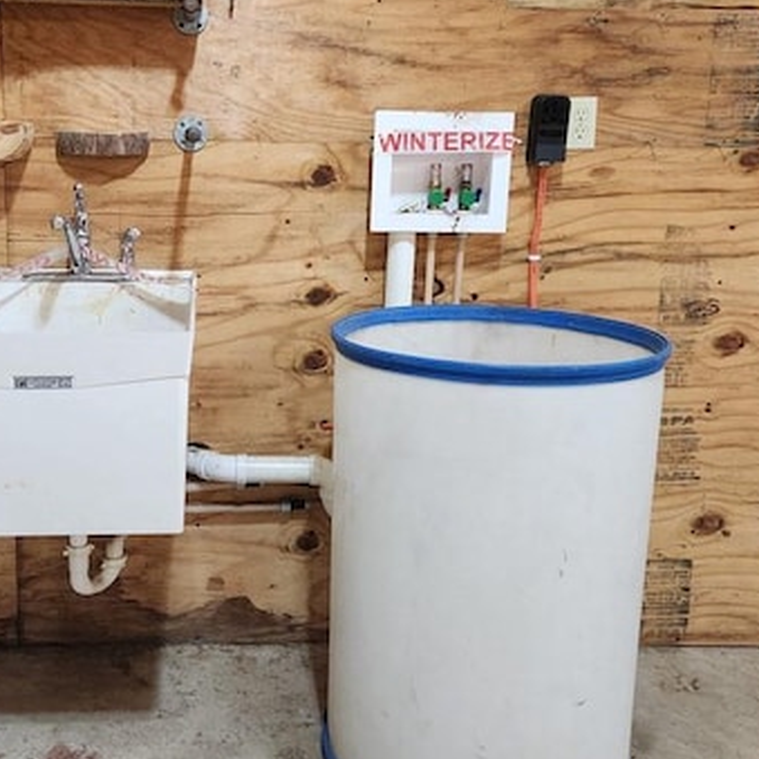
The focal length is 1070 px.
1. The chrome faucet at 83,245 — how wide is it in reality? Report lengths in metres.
0.20 meters
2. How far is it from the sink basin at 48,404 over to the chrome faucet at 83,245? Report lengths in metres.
0.49 meters
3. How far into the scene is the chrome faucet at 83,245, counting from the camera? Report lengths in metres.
2.22 meters
